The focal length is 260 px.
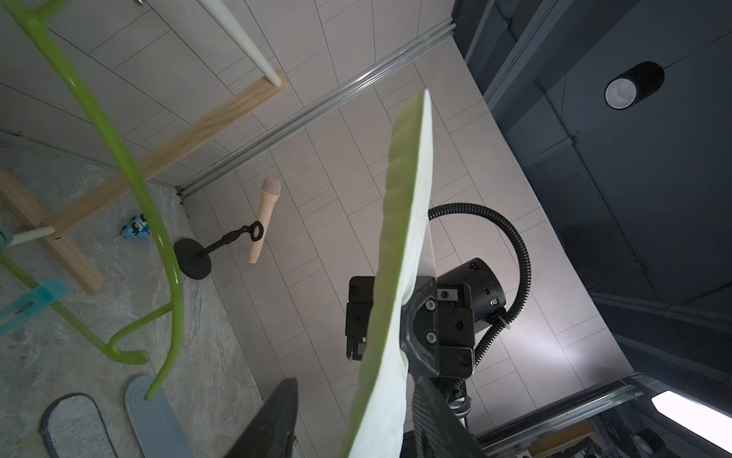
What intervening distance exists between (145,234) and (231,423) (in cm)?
45.1

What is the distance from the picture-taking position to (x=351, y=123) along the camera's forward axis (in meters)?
0.788

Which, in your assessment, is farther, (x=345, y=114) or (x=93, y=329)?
(x=345, y=114)

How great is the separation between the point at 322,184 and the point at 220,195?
33.6 cm

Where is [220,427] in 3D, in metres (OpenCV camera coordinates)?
(-0.292, 0.381, 0.555)

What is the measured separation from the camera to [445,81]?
76.3 cm

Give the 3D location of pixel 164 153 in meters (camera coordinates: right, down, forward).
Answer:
(-0.289, -0.123, 0.387)

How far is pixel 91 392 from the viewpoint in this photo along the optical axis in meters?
0.379

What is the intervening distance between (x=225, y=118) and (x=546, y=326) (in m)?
0.886

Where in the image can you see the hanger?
(114,142)

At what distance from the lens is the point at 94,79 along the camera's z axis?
1.440 ft

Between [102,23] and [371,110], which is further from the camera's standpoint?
[371,110]

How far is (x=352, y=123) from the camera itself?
2.585ft

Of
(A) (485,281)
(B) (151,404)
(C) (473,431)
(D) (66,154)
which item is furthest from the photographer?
(C) (473,431)

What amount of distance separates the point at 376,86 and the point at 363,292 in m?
0.730

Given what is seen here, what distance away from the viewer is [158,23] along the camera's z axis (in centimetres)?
41.5

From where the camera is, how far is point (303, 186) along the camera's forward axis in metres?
0.796

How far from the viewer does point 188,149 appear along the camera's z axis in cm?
38.9
